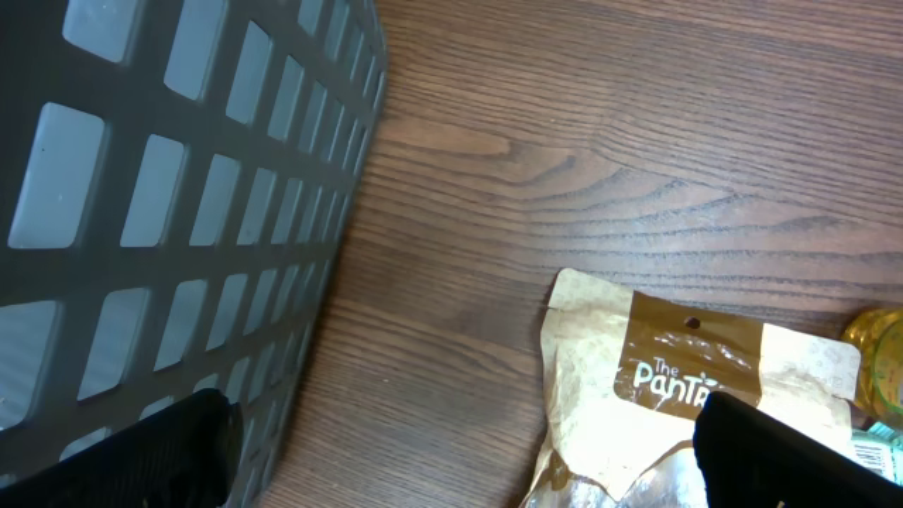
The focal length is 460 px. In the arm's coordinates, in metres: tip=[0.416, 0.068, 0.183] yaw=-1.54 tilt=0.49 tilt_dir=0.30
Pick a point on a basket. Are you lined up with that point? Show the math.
Basket: at (171, 185)
Where the gripper would land: (494, 316)
Error right in the picture: about -0.071 m
Error up in the picture: about 0.051 m
Picture right, in the arm's axes = (cos(yaw), sin(yaw)) = (cos(-1.54), sin(-1.54)) = (0.031, -1.000)
Picture up, in the arm's axes = (-sin(yaw), cos(yaw)) = (1.000, 0.031)
Move = error right * picture right + error up * picture up = -0.071 * (0.031, -1.000) + 0.051 * (1.000, 0.031) = (0.049, 0.073) m
Target = tip + move = (0.416, 0.068) + (0.049, 0.073) = (0.465, 0.141) m
Distance to move = sqrt(0.049^2 + 0.073^2) = 0.088 m
Lined up (within 0.02 m)? 0.088 >= 0.02, so no
